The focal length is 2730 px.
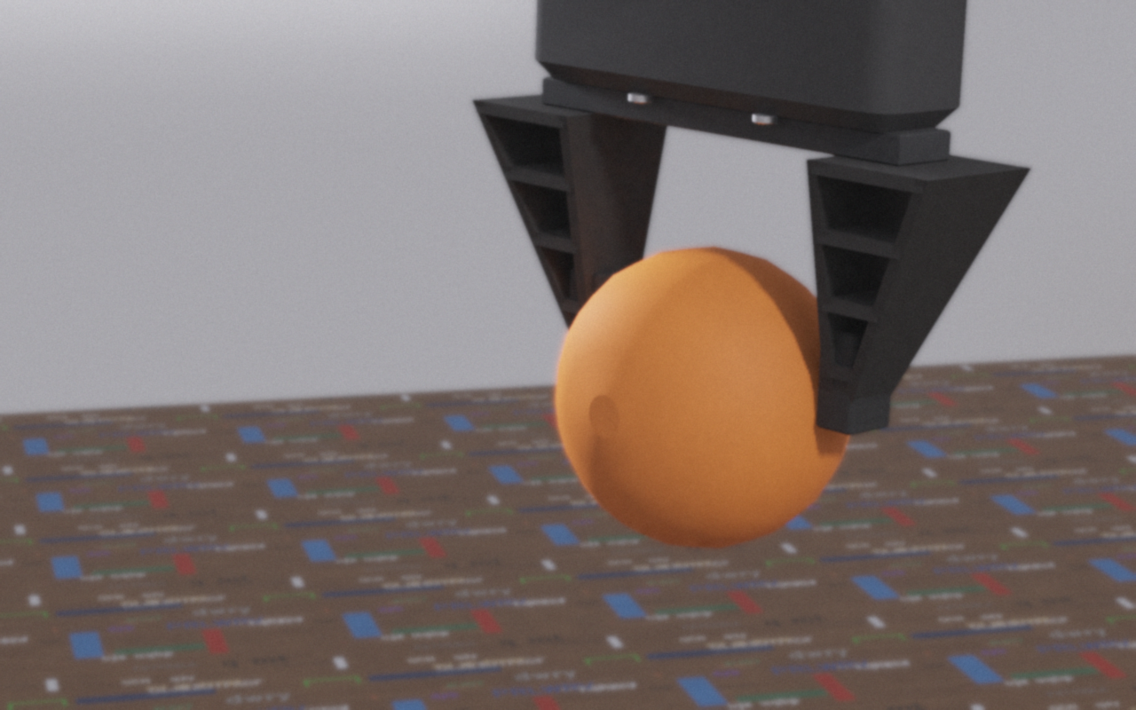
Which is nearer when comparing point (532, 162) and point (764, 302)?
point (764, 302)

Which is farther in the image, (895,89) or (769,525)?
(769,525)

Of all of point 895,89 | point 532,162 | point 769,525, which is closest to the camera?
point 895,89

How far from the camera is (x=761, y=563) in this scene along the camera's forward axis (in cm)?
385.8

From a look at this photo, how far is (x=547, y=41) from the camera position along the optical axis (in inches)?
22.14

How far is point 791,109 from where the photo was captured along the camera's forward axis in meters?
0.518

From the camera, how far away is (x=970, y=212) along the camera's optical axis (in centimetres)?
50.7

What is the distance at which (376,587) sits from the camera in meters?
3.739

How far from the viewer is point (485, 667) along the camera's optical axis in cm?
340.6

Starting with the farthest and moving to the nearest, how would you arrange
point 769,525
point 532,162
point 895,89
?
1. point 532,162
2. point 769,525
3. point 895,89

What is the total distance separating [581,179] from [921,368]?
459.0 centimetres

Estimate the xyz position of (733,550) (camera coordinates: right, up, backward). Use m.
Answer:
(0.238, -0.281, -3.919)

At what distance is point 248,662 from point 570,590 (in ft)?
1.667

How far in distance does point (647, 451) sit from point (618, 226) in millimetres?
64

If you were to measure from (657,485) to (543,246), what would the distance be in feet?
0.228

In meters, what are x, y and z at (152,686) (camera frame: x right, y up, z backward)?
(-0.508, -0.405, -3.333)

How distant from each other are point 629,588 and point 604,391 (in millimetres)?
3218

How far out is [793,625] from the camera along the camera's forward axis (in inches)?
140.93

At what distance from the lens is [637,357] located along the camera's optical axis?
1.735 feet

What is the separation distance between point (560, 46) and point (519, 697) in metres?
2.782

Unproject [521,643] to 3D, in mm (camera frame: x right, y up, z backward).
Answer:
(-60, -370, -3500)

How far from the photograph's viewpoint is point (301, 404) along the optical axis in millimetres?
4806
